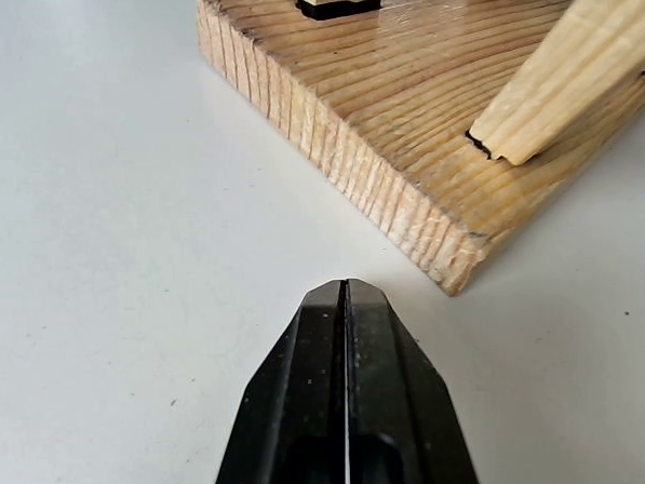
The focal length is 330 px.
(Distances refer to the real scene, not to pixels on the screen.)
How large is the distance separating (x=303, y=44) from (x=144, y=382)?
135 millimetres

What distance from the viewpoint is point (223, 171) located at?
0.13 metres

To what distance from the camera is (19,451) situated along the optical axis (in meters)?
0.07

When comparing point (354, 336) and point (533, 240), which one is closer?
point (354, 336)

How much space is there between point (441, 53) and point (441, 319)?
12.4 cm

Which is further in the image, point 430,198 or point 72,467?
point 430,198

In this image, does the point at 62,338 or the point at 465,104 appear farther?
the point at 465,104

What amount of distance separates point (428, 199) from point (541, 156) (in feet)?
0.18

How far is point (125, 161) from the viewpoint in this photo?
0.13 meters

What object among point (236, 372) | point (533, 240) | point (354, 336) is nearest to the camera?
point (354, 336)

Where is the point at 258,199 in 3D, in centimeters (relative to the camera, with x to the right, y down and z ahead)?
(-2.4, -1.6, 12.5)

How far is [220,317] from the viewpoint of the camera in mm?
99

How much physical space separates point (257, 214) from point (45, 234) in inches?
2.60

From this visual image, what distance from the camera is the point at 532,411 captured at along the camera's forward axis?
8.7 cm

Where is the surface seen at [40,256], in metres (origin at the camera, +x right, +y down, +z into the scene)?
(-0.086, 0.005, 0.105)

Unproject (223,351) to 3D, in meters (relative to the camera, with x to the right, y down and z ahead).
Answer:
(-0.029, 0.032, 0.093)

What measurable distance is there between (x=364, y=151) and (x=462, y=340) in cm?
7.0

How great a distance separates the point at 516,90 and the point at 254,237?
0.10 meters

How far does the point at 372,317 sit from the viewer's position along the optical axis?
73 mm

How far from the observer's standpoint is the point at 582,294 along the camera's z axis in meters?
0.11

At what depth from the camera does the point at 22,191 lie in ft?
0.38

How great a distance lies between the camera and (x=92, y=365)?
0.09 m

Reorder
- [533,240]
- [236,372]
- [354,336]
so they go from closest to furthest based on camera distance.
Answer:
[354,336] → [236,372] → [533,240]
